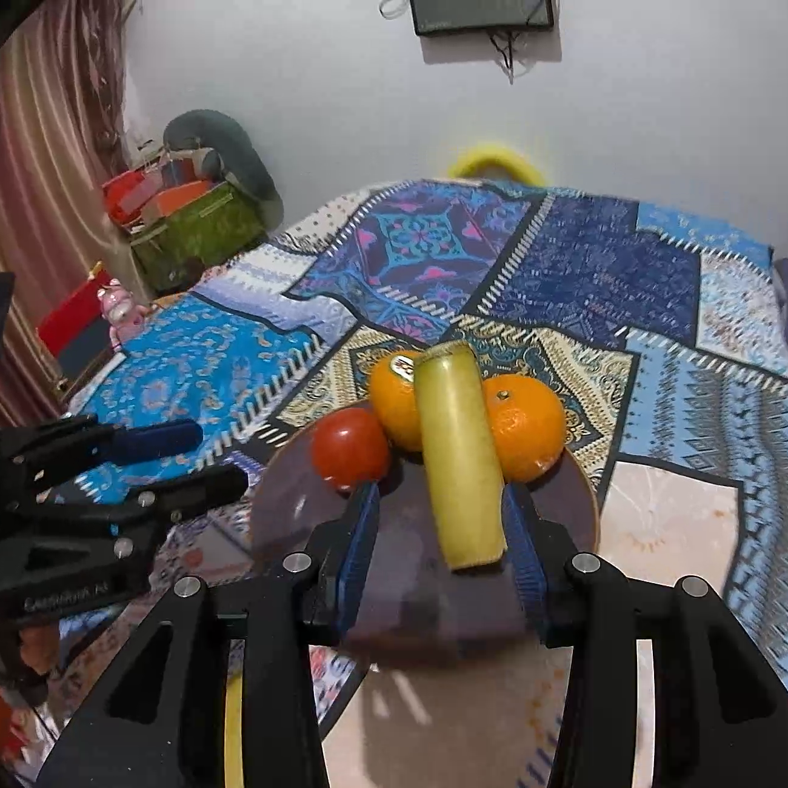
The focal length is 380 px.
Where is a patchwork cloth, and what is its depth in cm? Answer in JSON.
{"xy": [644, 310], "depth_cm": 30.1}
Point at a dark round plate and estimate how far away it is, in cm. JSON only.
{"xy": [422, 611], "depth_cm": 16.3}
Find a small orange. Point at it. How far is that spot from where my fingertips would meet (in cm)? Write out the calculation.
Where the fingertips would meet: pixel (438, 504), depth: about 12.9 cm
Small orange: pixel (526, 414), depth: about 19.6 cm
Forward = object depth - fingertip depth = 19.6 - 12.9 = 6.7 cm
Right of the fingertips: about 4.7 cm
Down from the fingertips: about -3.0 cm
Total distance = sqrt(forward^2 + right^2 + down^2) = sqrt(6.7^2 + 4.7^2 + (-3.0)^2) = 8.7 cm
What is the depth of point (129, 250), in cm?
108.2
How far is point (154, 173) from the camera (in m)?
0.965
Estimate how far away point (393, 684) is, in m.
0.143
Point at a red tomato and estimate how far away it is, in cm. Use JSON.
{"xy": [348, 447], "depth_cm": 19.8}
